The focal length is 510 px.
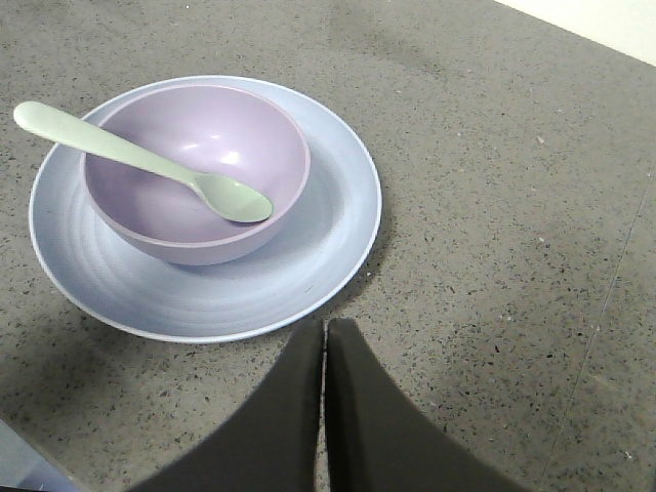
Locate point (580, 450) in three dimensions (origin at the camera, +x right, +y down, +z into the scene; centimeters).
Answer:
(14.5, 12.4, 29.2)

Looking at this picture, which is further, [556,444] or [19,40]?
[19,40]

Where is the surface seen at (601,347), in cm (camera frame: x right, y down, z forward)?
(17.9, 7.4, 33.4)

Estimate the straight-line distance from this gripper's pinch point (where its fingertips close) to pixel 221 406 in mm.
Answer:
185

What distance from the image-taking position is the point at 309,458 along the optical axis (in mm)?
65

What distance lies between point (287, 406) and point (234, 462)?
0.02m

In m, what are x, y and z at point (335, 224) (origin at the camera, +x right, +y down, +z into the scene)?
(0.005, -0.007, 0.359)

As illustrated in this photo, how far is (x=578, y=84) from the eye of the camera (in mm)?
506

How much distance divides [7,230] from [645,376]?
1.385 feet

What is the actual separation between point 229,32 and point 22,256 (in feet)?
0.94

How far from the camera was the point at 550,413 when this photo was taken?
0.30 m

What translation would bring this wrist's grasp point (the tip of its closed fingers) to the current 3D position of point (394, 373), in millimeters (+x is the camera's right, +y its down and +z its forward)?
(40, 54, 185)

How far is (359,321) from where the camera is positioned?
0.32m

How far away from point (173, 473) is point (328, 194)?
1.053 feet

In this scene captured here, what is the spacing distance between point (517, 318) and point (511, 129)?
19.3 cm

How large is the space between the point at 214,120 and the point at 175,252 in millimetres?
137

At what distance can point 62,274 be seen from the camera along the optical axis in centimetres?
28.8

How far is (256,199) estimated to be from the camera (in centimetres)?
35.2

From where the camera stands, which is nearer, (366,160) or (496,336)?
(496,336)

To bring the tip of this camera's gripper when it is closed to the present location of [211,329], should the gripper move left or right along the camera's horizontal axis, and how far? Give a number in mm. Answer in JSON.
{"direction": "left", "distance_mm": 68}

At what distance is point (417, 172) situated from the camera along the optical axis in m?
0.41

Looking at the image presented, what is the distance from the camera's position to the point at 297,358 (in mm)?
94

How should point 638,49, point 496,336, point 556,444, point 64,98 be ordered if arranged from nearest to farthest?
point 556,444, point 496,336, point 64,98, point 638,49

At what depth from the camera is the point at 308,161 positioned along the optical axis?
12.62 inches

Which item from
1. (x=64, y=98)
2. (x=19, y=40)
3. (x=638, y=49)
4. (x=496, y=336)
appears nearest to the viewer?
(x=496, y=336)

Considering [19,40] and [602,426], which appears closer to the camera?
[602,426]

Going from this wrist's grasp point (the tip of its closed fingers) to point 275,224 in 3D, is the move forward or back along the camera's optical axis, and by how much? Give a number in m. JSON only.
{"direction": "forward", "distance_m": 0.179}
